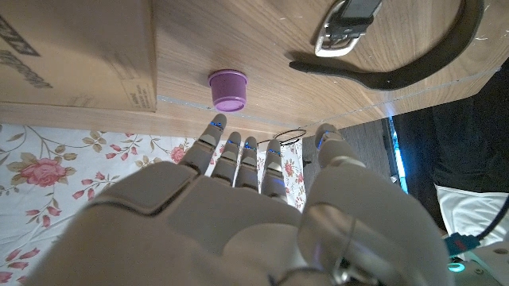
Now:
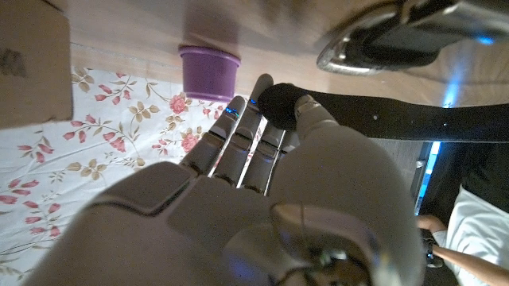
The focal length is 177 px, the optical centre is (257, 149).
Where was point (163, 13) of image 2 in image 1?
[219, 40]
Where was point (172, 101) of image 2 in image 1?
[173, 152]
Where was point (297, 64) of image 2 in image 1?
[283, 73]
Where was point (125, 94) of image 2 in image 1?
[132, 151]
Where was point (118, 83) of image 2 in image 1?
[127, 142]
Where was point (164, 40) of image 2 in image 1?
[205, 67]
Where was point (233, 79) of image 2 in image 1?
[244, 88]
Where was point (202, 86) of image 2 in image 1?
[229, 91]
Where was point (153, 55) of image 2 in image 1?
[184, 89]
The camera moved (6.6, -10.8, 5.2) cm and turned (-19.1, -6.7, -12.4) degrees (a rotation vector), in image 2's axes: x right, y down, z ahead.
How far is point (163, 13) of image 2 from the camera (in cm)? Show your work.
Same point in image 1: (219, 40)
Lens distortion: small, but non-square pixels can throw off triangulation
Estimated depth ≈ 10.5 cm
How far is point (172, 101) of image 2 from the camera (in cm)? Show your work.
Same point in image 1: (173, 152)
Lens distortion: small
With the camera's turn undone = (173, 152) rotated by (19.1, 6.7, 12.4) degrees = (200, 76)
Parallax in x = 200 - 172 = 28 px
Pixels from centre = 200 - 257 = -57 px
Depth = (focal length * move right - pixels from centre * move ahead) / parallax = (177 * 6.6 - (-57) * 5.2) / 28 = (1168.2 - (-296.4)) / 28 = 1464.6 / 28 = 52.3 cm
